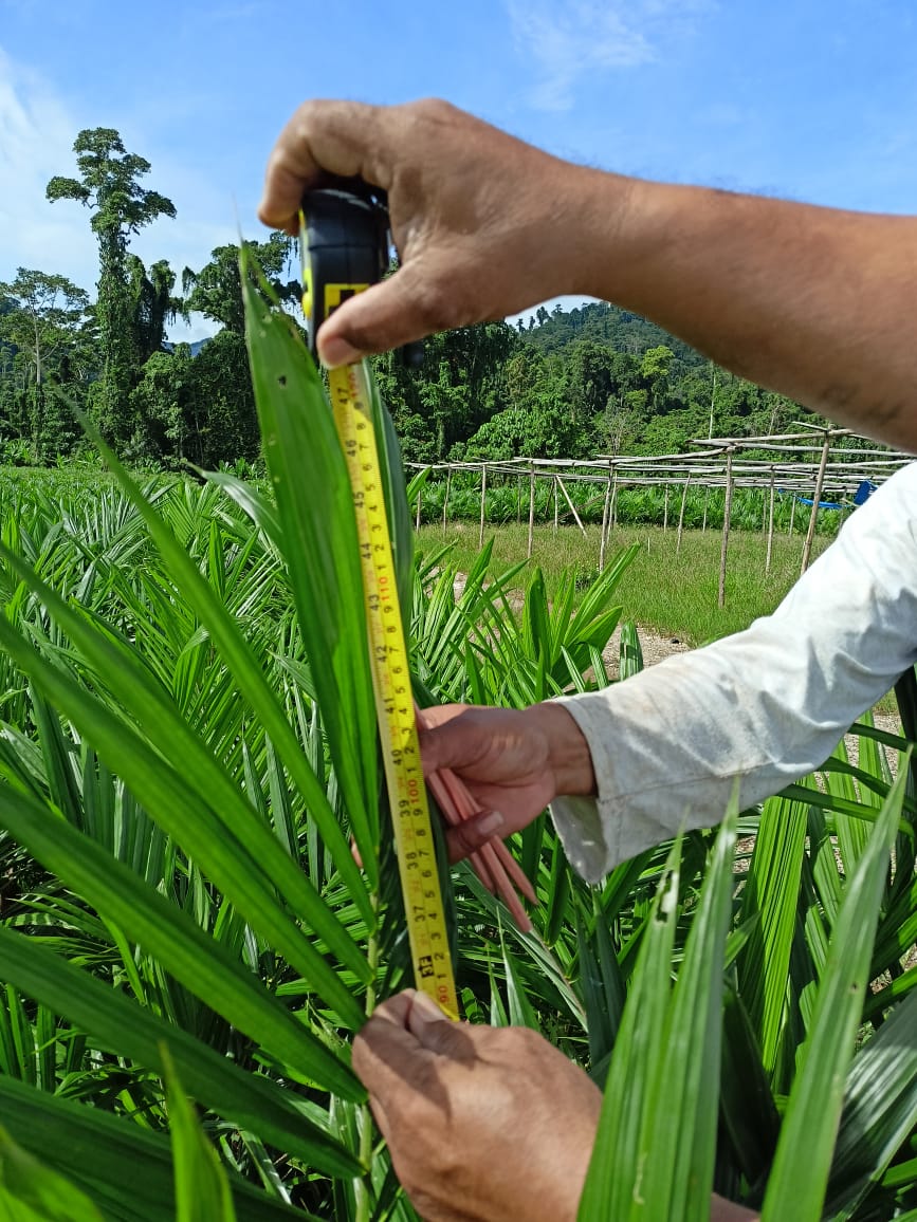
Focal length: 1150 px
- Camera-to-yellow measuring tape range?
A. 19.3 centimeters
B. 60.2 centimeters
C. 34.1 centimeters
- B
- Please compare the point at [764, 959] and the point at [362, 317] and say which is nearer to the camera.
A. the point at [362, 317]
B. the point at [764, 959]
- A
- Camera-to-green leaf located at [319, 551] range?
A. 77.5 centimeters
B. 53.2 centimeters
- B
